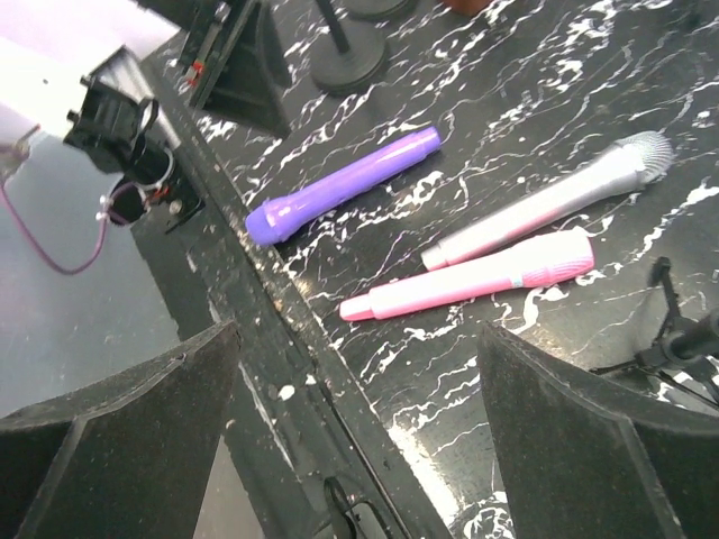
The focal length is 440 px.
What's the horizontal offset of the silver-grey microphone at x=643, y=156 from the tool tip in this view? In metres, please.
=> Something like 0.243 m to the right.
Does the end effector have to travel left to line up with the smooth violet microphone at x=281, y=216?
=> yes
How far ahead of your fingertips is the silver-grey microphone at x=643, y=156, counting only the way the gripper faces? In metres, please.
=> The silver-grey microphone at x=643, y=156: 0.237 m.
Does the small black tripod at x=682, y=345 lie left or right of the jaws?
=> Going by the photo, right.
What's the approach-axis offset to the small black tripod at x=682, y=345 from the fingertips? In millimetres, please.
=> 58 mm ahead.
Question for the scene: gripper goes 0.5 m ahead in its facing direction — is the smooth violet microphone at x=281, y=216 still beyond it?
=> no
